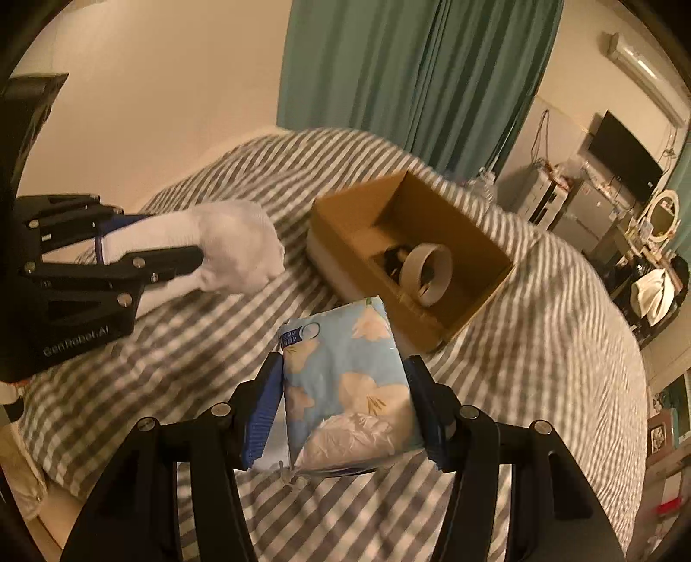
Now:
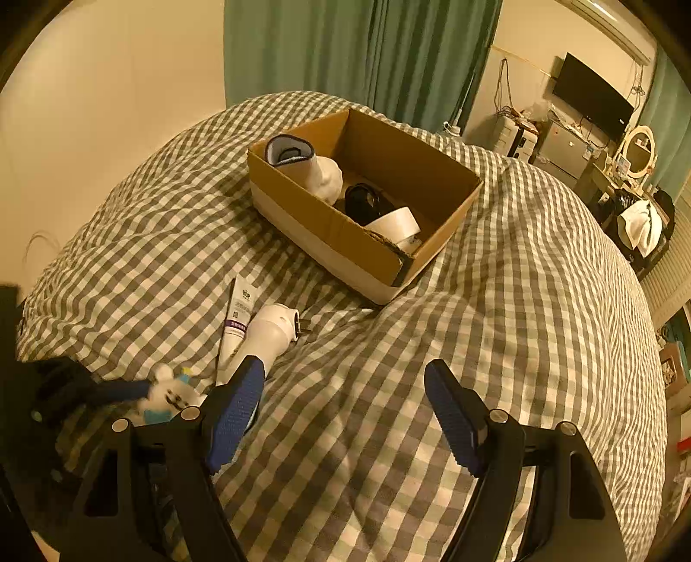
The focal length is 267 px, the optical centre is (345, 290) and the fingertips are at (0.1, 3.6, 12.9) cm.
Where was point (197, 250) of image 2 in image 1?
[253, 295]
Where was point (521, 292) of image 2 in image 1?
[528, 375]
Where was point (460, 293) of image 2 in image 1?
[478, 366]
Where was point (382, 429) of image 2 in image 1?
[406, 477]
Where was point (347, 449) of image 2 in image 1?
[377, 488]
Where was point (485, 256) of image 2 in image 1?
[504, 334]
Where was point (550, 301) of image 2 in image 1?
[550, 386]
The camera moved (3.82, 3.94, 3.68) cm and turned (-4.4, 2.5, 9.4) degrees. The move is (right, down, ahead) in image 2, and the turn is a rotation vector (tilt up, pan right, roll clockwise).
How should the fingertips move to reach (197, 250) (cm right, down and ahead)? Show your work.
Same point in image 1: (253, 295)
Lens distortion: too large to triangulate
Estimated depth ≈ 23.4 cm
Right of the camera ≈ -14.7 cm
Down from the camera ≈ -3.9 cm
From the fingertips = (right, down, depth) - fingertips = (-14.7, -3.9, 23.4) - (0.1, 3.6, 12.9) = (-14.8, -7.5, 10.5) cm
Would the fingertips close on that exact spot? no
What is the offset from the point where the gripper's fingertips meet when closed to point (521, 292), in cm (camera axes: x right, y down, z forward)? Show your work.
Same point in image 1: (528, 375)
Lens distortion: too large to triangulate
Estimated depth ≈ 20.7 cm
Right of the camera ≈ 16.2 cm
Down from the camera ≈ 0.2 cm
From the fingertips = (right, down, depth) - fingertips = (16.2, 0.2, 20.7) - (0.1, 3.6, 12.9) = (16.1, -3.4, 7.8) cm
Would the fingertips close on that exact spot? no
